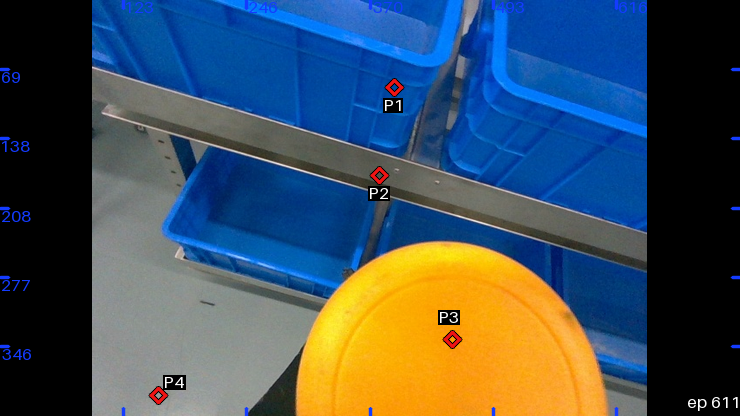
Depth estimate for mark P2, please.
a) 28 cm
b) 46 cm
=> b
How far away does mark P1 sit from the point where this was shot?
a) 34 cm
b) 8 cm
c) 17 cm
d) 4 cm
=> a
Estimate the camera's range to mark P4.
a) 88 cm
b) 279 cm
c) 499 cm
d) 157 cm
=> a
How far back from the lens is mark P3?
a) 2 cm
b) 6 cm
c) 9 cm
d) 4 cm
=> c
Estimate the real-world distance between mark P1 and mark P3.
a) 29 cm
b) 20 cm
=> a
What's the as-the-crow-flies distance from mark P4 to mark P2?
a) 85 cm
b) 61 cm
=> a
